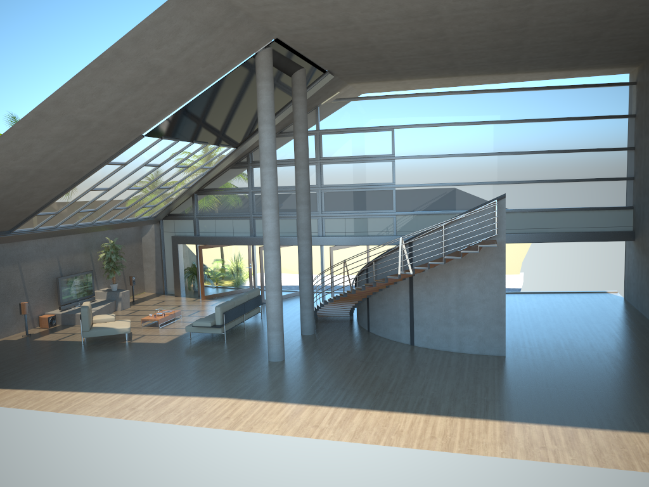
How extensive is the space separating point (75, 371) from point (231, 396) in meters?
4.16

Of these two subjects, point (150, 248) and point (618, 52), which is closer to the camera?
point (618, 52)

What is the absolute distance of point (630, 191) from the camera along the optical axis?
17.2 m

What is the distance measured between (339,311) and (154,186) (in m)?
6.79

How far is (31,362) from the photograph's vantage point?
43.7 feet

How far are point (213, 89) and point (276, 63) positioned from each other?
5.28 feet

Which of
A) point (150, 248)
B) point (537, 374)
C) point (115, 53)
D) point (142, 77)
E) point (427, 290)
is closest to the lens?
point (115, 53)

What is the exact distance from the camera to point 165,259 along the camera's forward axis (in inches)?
847

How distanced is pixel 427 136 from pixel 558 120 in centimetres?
394

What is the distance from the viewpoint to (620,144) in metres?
17.1

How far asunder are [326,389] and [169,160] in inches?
321

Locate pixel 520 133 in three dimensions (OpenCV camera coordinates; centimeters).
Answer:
(605, -339, 1732)

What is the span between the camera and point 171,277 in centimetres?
2145

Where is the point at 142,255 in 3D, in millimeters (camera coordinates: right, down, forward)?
(-7103, 483, 21985)

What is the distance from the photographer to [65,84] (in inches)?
371

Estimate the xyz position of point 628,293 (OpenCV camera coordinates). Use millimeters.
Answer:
(9610, 1573, 17773)

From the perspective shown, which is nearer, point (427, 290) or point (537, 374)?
point (537, 374)

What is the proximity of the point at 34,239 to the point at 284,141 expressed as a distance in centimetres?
815

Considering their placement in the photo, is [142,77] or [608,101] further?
[608,101]

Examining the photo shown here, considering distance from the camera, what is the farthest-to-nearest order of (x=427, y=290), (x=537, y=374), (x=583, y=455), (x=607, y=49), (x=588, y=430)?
(x=607, y=49) → (x=427, y=290) → (x=537, y=374) → (x=588, y=430) → (x=583, y=455)

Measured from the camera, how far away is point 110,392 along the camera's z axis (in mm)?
11119

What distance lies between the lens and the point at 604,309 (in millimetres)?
16740

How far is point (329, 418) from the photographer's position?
953 centimetres
